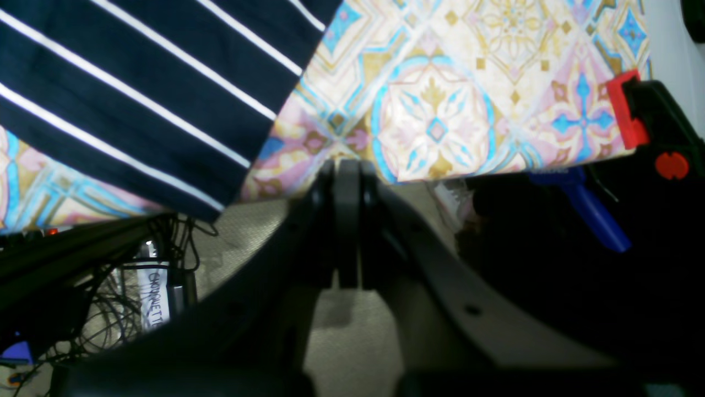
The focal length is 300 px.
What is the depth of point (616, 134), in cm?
23.2
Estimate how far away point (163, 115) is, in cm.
13.5
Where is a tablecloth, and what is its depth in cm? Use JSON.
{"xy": [440, 111], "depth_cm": 18.1}
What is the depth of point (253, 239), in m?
0.880
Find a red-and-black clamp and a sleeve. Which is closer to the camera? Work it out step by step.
Red-and-black clamp: at (639, 121), depth ≈ 22.1 cm
Sleeve: at (137, 93), depth ≈ 13.1 cm
Depths: 13.1 < 22.1
Answer: sleeve
